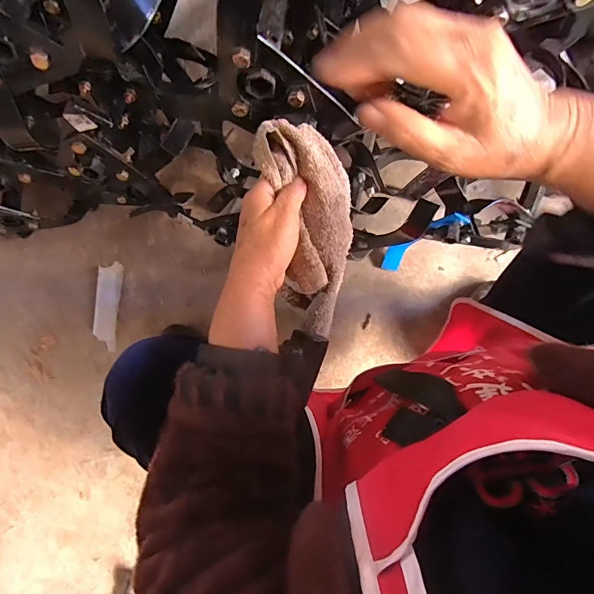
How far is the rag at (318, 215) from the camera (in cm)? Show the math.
Opposite edges: (282, 118), (326, 339)
Real span ≈ 23.1 cm
Span in the image = √((326 - 282)² + (339 - 118)²) = 225 px
Focal length ≈ 400 px
Distance from the camera = focal length × real span / span in the image = 400 × 23.1 / 225 = 41.1 cm
